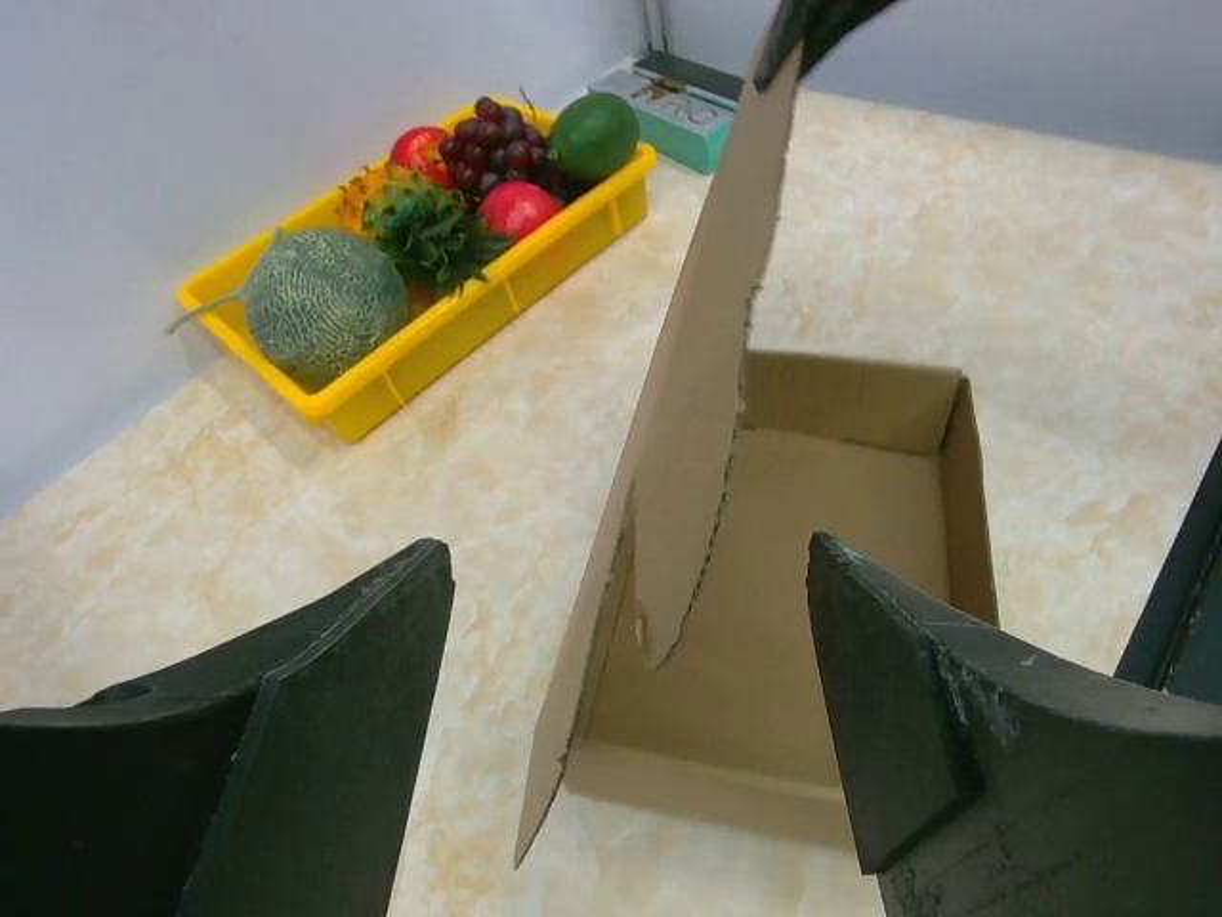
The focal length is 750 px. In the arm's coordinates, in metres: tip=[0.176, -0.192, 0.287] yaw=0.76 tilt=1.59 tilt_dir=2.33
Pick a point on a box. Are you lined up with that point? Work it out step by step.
Box: pixel (684, 698)
Going straight down, the gripper lands at: (731, 871)
Error right in the image ≈ -0.018 m
Error up in the image ≈ 0.083 m
Image right, in the arm's axes = (cos(yaw), sin(yaw)) = (cos(0.76), sin(0.76)) = (0.725, 0.689)
Image up, in the arm's axes = (-sin(yaw), cos(yaw)) = (-0.689, 0.725)
Move = error right * image right + error up * image up = -0.018 * (0.725, 0.689) + 0.083 * (-0.689, 0.725) = (-0.070, 0.048) m
Goal = tip + move = (0.176, -0.192) + (-0.070, 0.048) = (0.106, -0.144) m
Length of the move = sqrt((-0.070)^2 + 0.048^2) = 0.085 m
Lined up (within 0.02 m)? 0.085 >= 0.02, so no
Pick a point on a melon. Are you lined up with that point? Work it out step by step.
Melon: pixel (325, 295)
Going straight down, the gripper lands at: (731, 871)
Error right in the image ≈ -0.246 m
Error up in the image ≈ 0.345 m
Image right, in the arm's axes = (cos(yaw), sin(yaw)) = (cos(0.76), sin(0.76)) = (0.725, 0.689)
Image up, in the arm's axes = (-sin(yaw), cos(yaw)) = (-0.689, 0.725)
Move = error right * image right + error up * image up = -0.246 * (0.725, 0.689) + 0.345 * (-0.689, 0.725) = (-0.416, 0.081) m
Goal = tip + move = (0.176, -0.192) + (-0.416, 0.081) = (-0.240, -0.111) m
Length of the move = sqrt((-0.416)^2 + 0.081^2) = 0.424 m
Lined up (within 0.02 m)? 0.424 >= 0.02, so no
